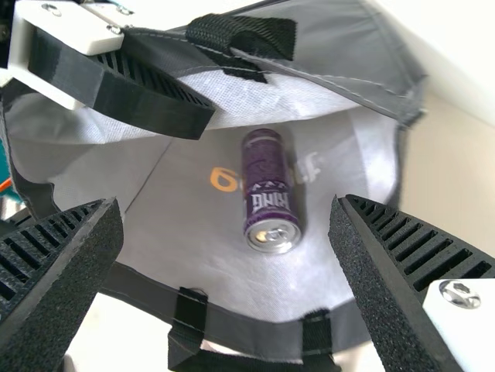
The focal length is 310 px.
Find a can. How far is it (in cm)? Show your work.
Pixel: (267, 187)
Opposite edges: (243, 197), (290, 187)
Apparent size = √((290 − 243)² + (197 − 187)²) = 48 px
Physical size ≈ 4.9 cm
Depth = focal length × physical size / apparent size = 310 × 4.9 / 48 = 31.6 cm
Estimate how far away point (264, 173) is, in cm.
32.5
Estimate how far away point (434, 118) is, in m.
0.382
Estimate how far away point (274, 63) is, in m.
0.144
